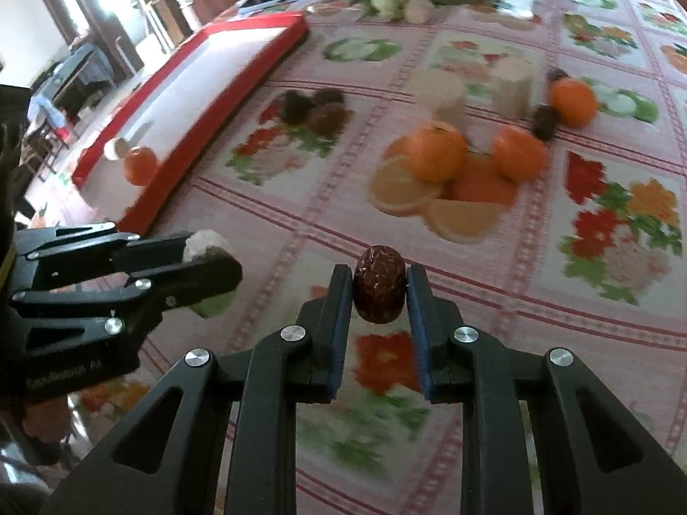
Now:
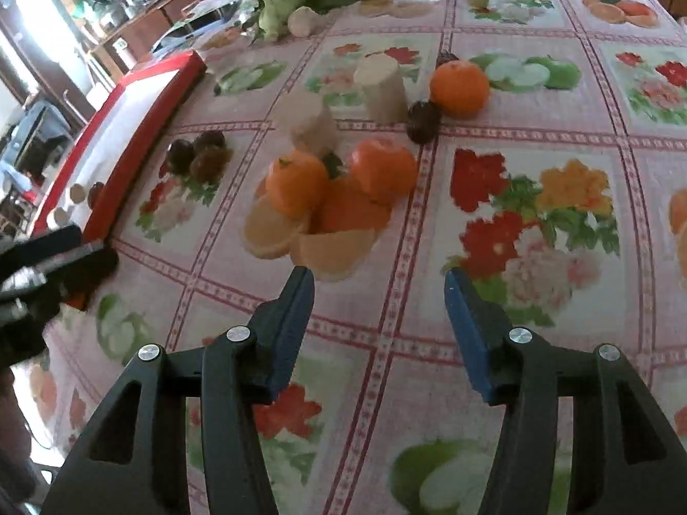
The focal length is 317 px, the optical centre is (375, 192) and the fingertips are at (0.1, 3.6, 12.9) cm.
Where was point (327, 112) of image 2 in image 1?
[465, 95]
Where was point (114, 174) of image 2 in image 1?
[205, 113]
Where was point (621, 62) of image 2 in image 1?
out of view
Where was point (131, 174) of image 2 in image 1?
[224, 117]
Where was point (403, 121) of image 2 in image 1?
[524, 120]
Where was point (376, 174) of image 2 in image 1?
[523, 158]
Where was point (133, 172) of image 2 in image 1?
[226, 115]
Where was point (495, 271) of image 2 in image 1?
[597, 254]
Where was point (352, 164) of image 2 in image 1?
[497, 145]
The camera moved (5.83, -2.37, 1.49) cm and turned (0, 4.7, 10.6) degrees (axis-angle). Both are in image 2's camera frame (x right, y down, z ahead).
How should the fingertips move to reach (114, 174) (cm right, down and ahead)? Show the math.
In image 1: (205, 113)
Lens distortion: too large to triangulate
Depth ≈ 20.5 cm
Right of the camera ≈ -22.6 cm
Down from the camera ≈ -1.6 cm
From the fingertips = (right, down, depth) - fingertips = (-22.6, -1.6, 20.5) - (0.1, 3.6, 12.9) = (-22.7, -5.2, 7.6) cm
Between the fingers? no
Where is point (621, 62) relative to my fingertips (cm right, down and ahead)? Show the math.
In image 1: out of view, so can't triangulate
Depth ≈ 17.5 cm
Right of the camera ≈ 19.1 cm
Down from the camera ≈ -10.1 cm
From the fingertips = (right, down, depth) - fingertips = (19.1, -10.1, 17.5) - (0.1, 3.6, 12.9) = (19.0, -13.7, 4.6) cm
Between the fingers? no
